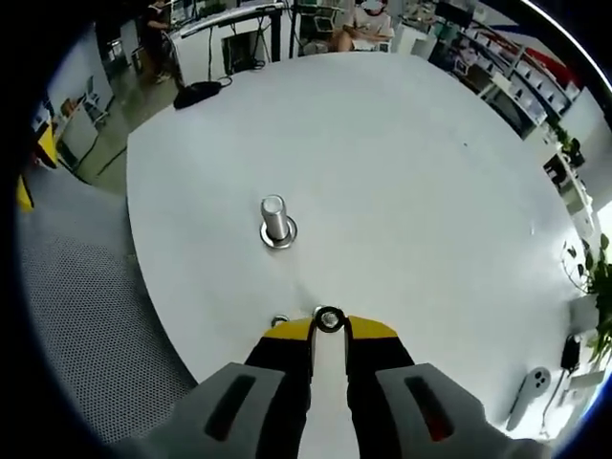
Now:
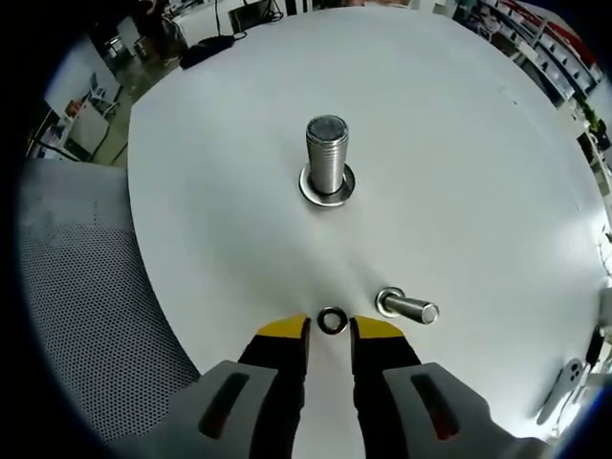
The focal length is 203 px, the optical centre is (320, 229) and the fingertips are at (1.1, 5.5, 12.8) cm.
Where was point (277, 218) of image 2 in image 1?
[245, 255]
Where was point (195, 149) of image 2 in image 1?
[186, 192]
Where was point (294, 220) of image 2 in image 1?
[256, 257]
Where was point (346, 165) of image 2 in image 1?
[292, 220]
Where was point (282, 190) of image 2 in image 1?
[249, 233]
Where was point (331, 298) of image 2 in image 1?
[285, 314]
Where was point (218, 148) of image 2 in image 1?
[204, 194]
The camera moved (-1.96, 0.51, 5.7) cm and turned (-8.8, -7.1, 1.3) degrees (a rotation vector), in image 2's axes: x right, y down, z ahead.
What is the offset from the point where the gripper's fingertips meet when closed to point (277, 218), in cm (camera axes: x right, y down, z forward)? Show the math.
Match in image 1: (245, 255)
Lens distortion: small
With the camera's turn undone = (245, 255) rotated by (8.8, 7.1, -1.3) degrees = (273, 225)
Disparity in y = 225 − 218 = 7 px, too small to triangulate
Depth ≈ 14.4 cm
Right of the camera = (x − centre x) × depth / focal length = (277 − 320) × 14.4 / 203 = -3.1 cm
Down from the camera = (y − centre y) × depth / focal length = (218 − 229) × 14.4 / 203 = -0.8 cm
Offset = (right, down, depth) − fingertips = (-3.1, -0.8, 14.4) − (1.1, 5.5, 12.8) = (-4.2, -6.3, 1.6) cm
Would the fingertips close on that exact spot? no
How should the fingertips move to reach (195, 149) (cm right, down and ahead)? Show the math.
Match in image 1: (186, 192)
Lens distortion: too large to triangulate
Depth ≈ 16.4 cm
Right of the camera ≈ -12.7 cm
Down from the camera ≈ -8.1 cm
Offset = (right, down, depth) − fingertips = (-12.7, -8.1, 16.4) − (1.1, 5.5, 12.8) = (-13.8, -13.6, 3.6) cm
Would the fingertips close on that exact spot? no
